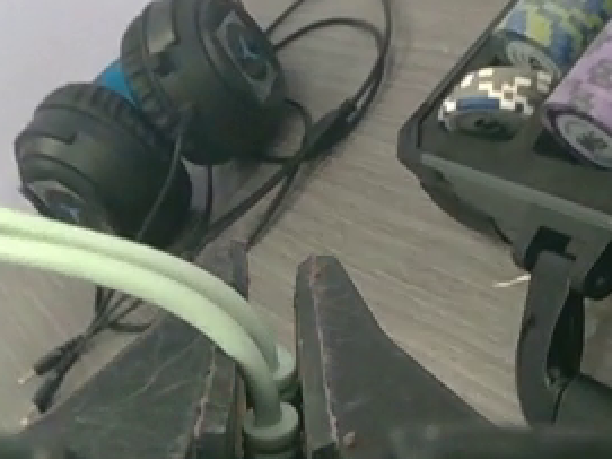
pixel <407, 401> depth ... 8.9 centimetres
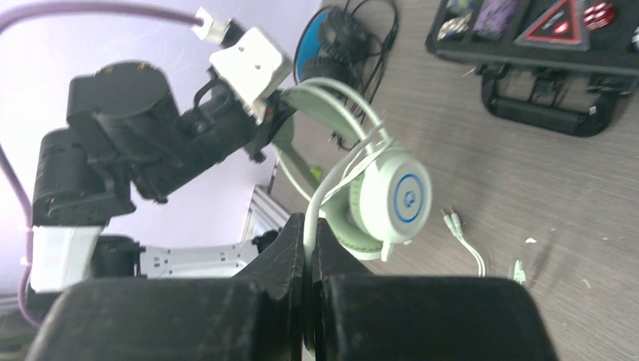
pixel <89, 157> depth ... 26.0 centimetres
